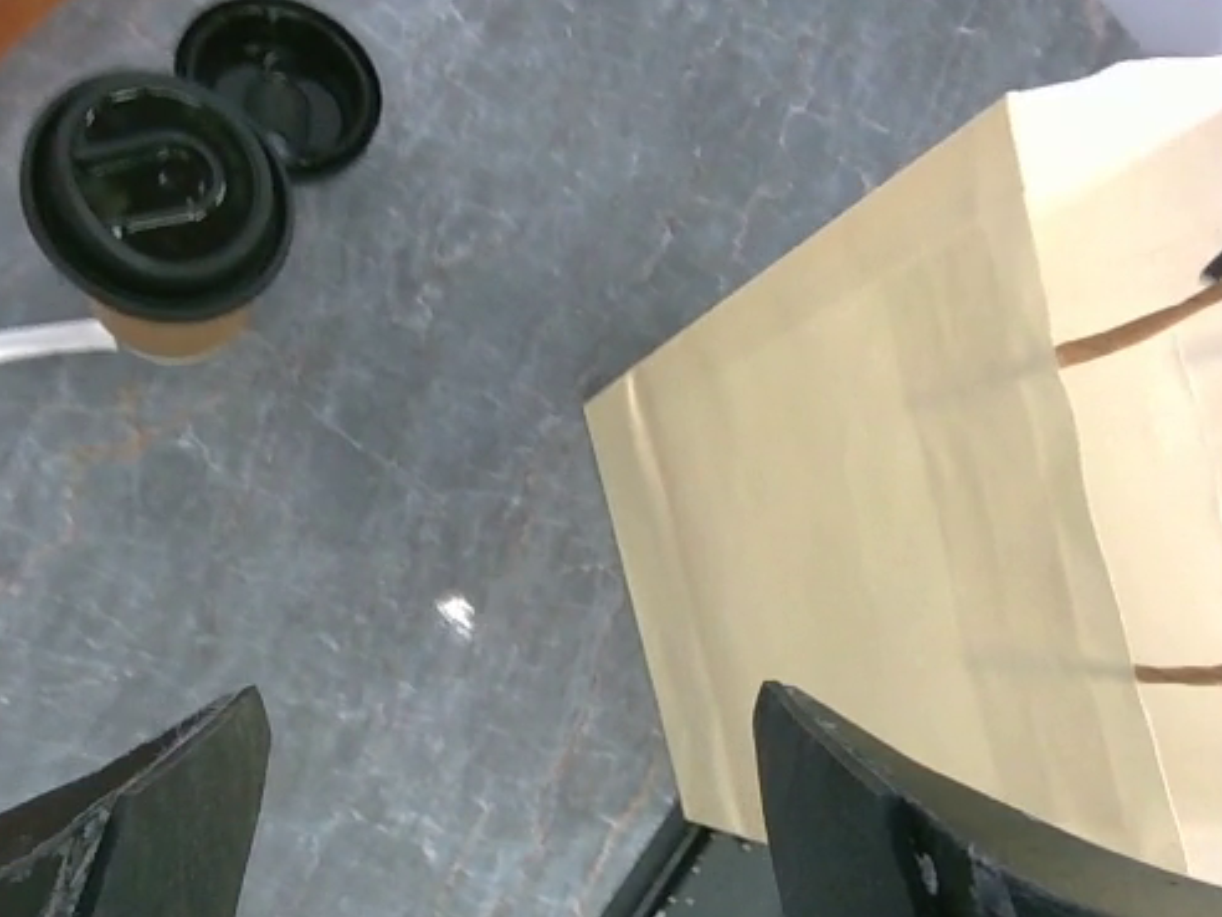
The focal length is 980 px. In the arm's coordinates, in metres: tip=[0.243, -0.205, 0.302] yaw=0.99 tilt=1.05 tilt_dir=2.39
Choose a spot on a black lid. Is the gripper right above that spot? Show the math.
Black lid: at (152, 192)
Going straight down, the gripper lands at: (333, 725)
Gap right in the picture ≈ -0.074 m
Gap up in the picture ≈ 0.177 m
Picture right, in the arm's axes = (cos(yaw), sin(yaw)) = (cos(0.99), sin(0.99)) = (0.549, 0.836)
Picture up, in the arm's axes = (-sin(yaw), cos(yaw)) = (-0.836, 0.549)
Move = gap right · picture right + gap up · picture up = -0.074 · (0.549, 0.836) + 0.177 · (-0.836, 0.549) = (-0.189, 0.035) m
Goal = tip + move = (0.243, -0.205) + (-0.189, 0.035) = (0.054, -0.170) m
Length of the move = √((-0.189)² + 0.035²) = 0.192 m
Lined up (within 0.02 m)? 0.192 ≥ 0.02, so no
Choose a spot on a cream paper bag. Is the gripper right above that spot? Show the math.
Cream paper bag: at (897, 515)
Going straight down, the gripper lands at: (333, 725)
Gap right in the picture ≈ 0.142 m
Gap up in the picture ≈ 0.059 m
Picture right, in the arm's axes = (cos(yaw), sin(yaw)) = (cos(0.99), sin(0.99)) = (0.549, 0.836)
Picture up, in the arm's axes = (-sin(yaw), cos(yaw)) = (-0.836, 0.549)
Move = gap right · picture right + gap up · picture up = 0.142 · (0.549, 0.836) + 0.059 · (-0.836, 0.549) = (0.029, 0.151) m
Goal = tip + move = (0.243, -0.205) + (0.029, 0.151) = (0.272, -0.054) m
Length of the move = √(0.029² + 0.151²) = 0.154 m
Lined up (within 0.02 m)? 0.154 ≥ 0.02, so no
